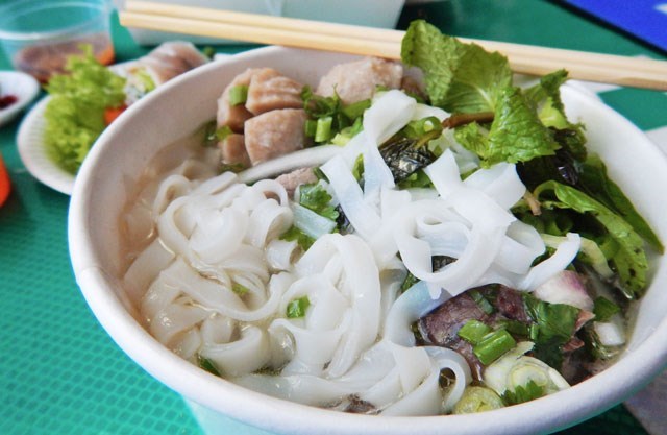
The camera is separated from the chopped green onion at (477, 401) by 192 mm.
